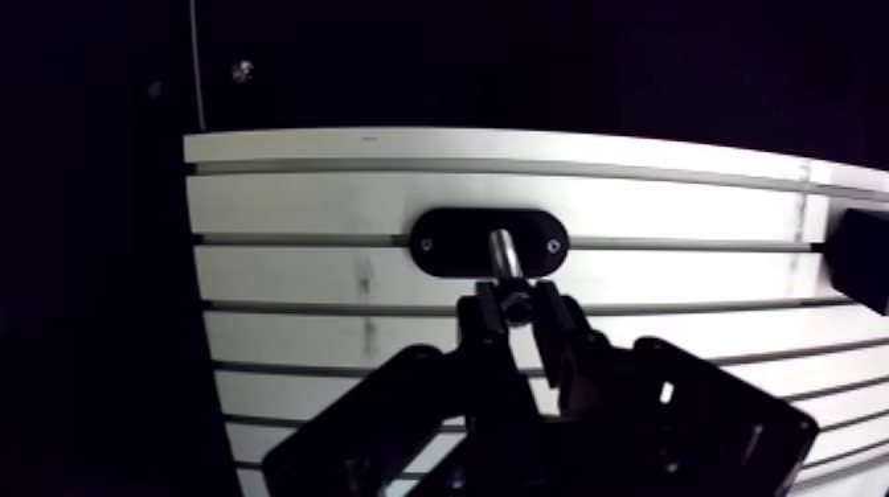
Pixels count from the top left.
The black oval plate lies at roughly 32.2 cm from the camera.
